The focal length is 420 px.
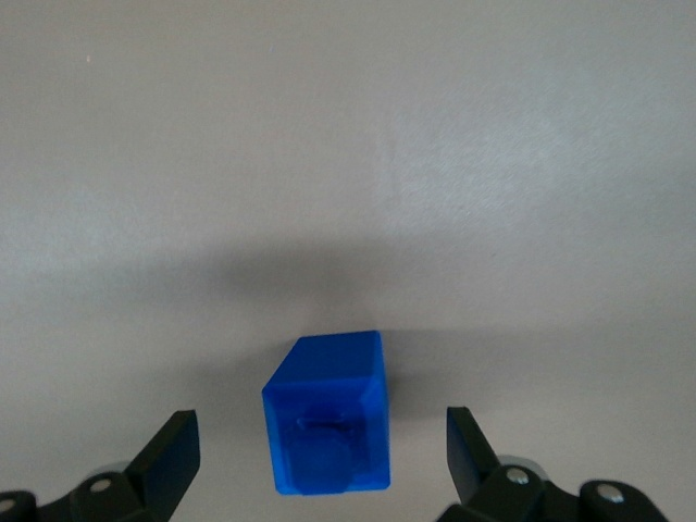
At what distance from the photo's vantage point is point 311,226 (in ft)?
0.725

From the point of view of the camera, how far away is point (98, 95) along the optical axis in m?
0.222

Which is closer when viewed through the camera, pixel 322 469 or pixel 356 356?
pixel 322 469

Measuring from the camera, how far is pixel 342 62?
212 mm

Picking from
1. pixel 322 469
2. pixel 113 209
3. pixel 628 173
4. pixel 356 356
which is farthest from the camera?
pixel 113 209

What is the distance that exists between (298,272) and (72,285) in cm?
13.0

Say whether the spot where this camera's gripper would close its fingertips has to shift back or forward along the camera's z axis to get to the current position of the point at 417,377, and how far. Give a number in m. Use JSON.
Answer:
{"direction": "forward", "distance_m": 0.070}

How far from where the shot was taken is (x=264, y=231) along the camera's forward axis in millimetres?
223

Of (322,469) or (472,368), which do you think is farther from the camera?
(472,368)

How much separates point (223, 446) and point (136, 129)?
181mm

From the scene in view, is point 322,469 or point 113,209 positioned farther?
point 113,209

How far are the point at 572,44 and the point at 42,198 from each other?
29.0 centimetres

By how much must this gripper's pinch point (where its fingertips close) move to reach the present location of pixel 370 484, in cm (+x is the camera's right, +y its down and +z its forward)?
(1.6, 3.3, 0.7)

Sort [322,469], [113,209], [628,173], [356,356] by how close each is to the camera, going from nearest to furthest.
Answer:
[322,469] < [356,356] < [628,173] < [113,209]

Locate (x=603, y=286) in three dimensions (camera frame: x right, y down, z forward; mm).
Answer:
(128, 13, 214)

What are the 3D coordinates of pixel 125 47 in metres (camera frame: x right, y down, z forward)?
(-0.120, -0.113, 0.219)

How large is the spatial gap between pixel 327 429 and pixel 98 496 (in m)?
0.084

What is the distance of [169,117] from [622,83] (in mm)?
231

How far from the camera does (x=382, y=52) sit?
0.210 m

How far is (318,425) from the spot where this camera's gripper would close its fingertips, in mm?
12

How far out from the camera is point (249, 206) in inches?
8.75

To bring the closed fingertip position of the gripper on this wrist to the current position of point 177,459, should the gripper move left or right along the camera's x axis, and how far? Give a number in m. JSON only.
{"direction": "left", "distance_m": 0.042}

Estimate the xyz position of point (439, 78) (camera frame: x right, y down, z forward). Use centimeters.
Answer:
(4.4, -9.2, 20.9)

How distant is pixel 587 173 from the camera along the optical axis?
20.9 centimetres

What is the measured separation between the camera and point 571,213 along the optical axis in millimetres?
211

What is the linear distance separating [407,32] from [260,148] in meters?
0.094

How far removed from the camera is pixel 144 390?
237mm
